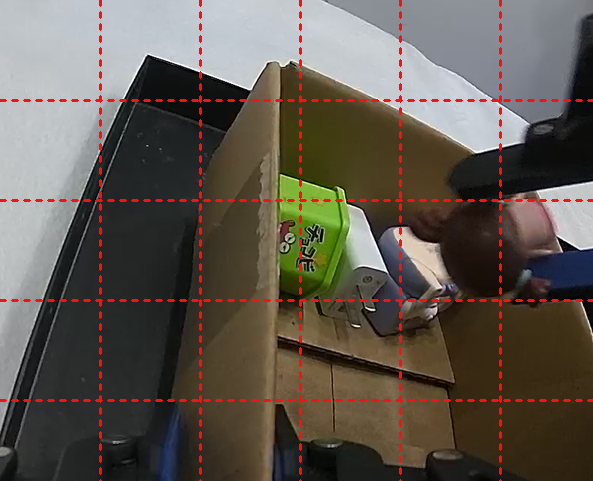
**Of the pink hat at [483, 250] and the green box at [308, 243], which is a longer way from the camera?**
The green box.

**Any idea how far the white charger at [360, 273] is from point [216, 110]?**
Roughly 15.2cm.

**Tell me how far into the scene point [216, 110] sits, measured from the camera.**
Roughly 34.1cm.

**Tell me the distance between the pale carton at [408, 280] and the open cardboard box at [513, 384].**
Roughly 7.2cm.

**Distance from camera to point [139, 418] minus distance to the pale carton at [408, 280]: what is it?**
Roughly -5.8cm.

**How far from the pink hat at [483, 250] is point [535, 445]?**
Roughly 11.1cm.

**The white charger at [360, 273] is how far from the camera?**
Roughly 25.4cm.

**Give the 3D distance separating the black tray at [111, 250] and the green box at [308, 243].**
Roughly 9.1cm.

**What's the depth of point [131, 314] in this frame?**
Roughly 23.2cm.

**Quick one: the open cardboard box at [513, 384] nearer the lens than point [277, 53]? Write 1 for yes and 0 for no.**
1

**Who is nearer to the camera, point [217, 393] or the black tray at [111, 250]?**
Point [217, 393].

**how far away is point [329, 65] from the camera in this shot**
Roughly 51.7cm.

